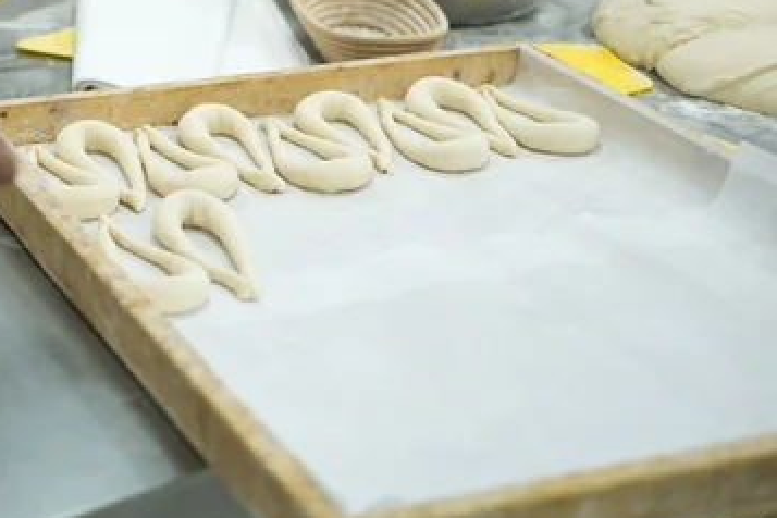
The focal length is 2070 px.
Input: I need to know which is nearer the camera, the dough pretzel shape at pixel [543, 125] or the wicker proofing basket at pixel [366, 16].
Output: dough pretzel shape
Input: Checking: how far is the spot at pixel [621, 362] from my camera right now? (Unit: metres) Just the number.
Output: 1.71
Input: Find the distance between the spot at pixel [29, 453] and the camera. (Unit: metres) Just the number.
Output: 1.62
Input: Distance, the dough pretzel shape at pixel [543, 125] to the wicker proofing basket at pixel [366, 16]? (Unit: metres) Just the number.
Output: 0.36
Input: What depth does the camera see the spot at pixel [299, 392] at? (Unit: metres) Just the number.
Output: 1.67
